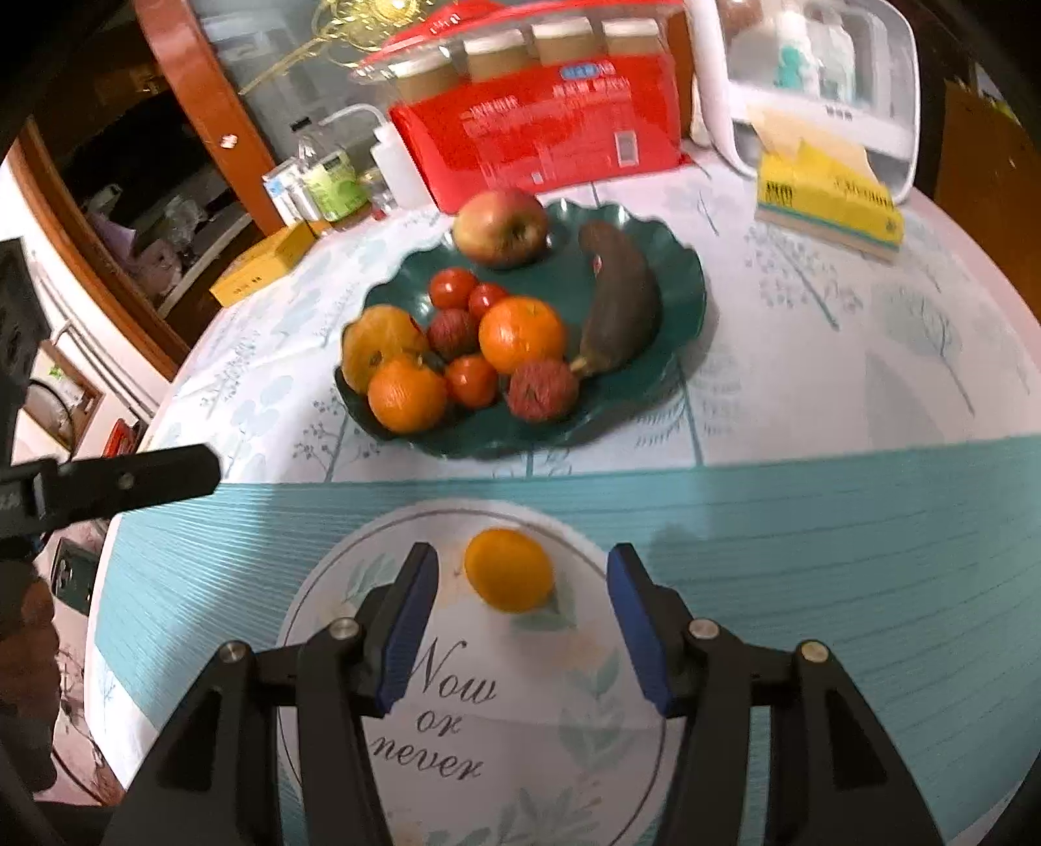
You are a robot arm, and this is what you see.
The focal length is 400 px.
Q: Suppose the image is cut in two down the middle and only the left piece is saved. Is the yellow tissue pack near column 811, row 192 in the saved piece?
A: no
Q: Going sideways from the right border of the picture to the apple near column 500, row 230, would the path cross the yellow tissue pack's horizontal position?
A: yes
